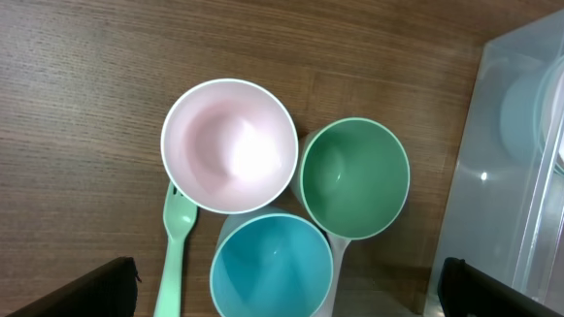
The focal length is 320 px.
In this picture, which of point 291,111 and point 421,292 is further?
point 421,292

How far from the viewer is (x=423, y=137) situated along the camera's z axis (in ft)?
0.987

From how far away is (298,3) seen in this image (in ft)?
0.869

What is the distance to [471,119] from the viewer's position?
301mm

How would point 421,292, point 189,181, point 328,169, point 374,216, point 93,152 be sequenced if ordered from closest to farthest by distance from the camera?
point 189,181 → point 374,216 → point 93,152 → point 328,169 → point 421,292

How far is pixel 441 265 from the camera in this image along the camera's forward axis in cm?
30.5

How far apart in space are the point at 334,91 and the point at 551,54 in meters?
0.161

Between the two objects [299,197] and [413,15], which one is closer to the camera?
[299,197]

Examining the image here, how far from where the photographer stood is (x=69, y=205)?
23.6 centimetres

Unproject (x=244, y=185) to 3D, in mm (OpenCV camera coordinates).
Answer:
(-29, 21, 242)

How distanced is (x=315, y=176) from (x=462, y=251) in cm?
14.9

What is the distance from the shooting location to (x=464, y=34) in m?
0.303

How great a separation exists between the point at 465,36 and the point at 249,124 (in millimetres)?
231

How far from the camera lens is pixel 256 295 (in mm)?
226

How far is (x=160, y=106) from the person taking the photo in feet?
0.807

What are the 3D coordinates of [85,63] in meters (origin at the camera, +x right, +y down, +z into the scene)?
(-0.143, -0.070, 0.233)

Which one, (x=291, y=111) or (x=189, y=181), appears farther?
(x=291, y=111)

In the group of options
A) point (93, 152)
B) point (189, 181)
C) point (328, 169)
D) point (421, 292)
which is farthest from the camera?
point (421, 292)

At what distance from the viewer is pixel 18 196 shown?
0.750ft

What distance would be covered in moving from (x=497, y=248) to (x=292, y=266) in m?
0.158

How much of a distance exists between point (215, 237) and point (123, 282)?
0.578ft

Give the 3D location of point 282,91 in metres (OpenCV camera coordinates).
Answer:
(0.001, -0.056, 0.267)

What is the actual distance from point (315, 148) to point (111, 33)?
180mm
